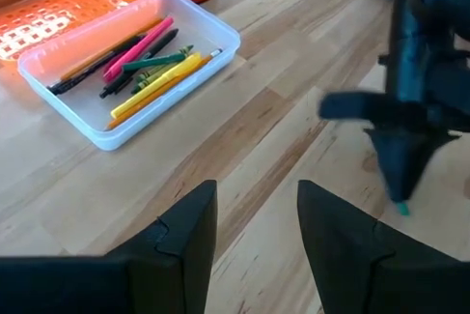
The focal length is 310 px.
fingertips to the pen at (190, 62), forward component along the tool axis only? 0.282 metres
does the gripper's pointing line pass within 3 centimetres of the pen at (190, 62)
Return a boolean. False
